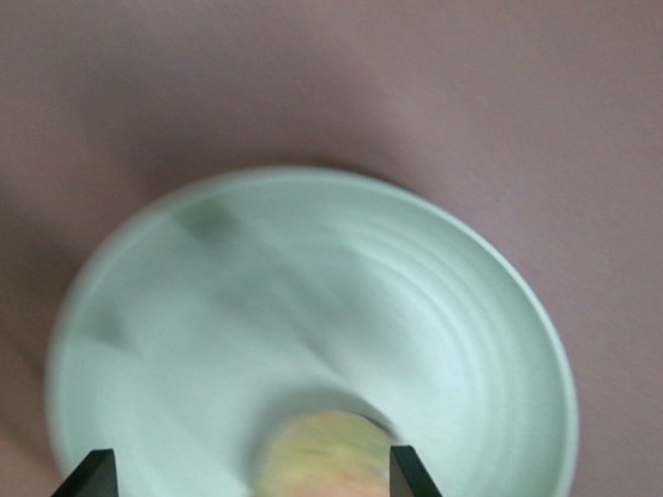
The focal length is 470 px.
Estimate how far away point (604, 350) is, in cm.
19.5
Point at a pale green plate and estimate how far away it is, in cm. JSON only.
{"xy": [270, 294], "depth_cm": 20.4}
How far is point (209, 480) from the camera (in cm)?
22.8
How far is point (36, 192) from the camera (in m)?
0.216
